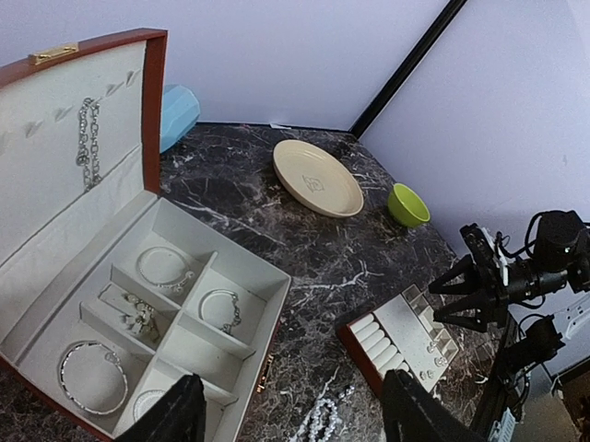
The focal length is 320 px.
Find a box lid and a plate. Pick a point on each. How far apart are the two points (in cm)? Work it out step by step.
Box lid: at (50, 218), depth ~ 18.5 cm
Plate: at (314, 177), depth ~ 61.6 cm
Offset across the image ~ 24.2 cm
Depth offset = 61.6 - 18.5 = 43.1 cm
Distance = sqrt(offset across the image**2 + depth offset**2) = sqrt(24.2**2 + 43.1**2) = 49.4 cm
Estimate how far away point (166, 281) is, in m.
0.317
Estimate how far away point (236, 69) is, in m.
0.532
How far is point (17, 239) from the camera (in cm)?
15.6
